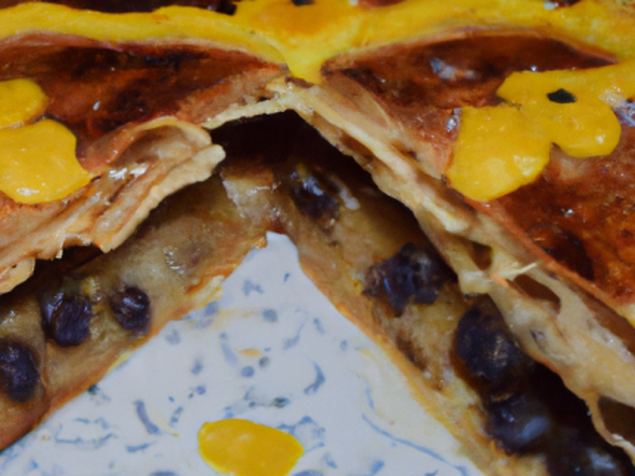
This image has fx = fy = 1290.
### What's the distance to the spot at (243, 130) from the camera position?
[A] 17.0 centimeters
[B] 3.7 centimeters
[C] 10.2 centimeters
[D] 6.1 centimeters
A

### The yellow icing flower seen at (541, 126) is how far from the camera?
[A] 22.7 centimeters
[B] 14.1 centimeters
B

### Give an estimate of the distance between the spot at (317, 158) and the yellow icing dot on plate seen at (249, 451).
[A] 4.1 centimeters
[B] 9.0 centimeters
A

### Does the gap between the lens and the dark chocolate chip seen at (408, 277) exceed 10 centimeters?
[A] Yes
[B] No
A

### What is the distance between the yellow icing flower seen at (541, 126) and the dark chocolate chip seen at (408, 277), measured point to point?
[A] 5.1 centimeters
[B] 9.5 centimeters
[C] 2.7 centimeters
[D] 1.4 centimeters
C

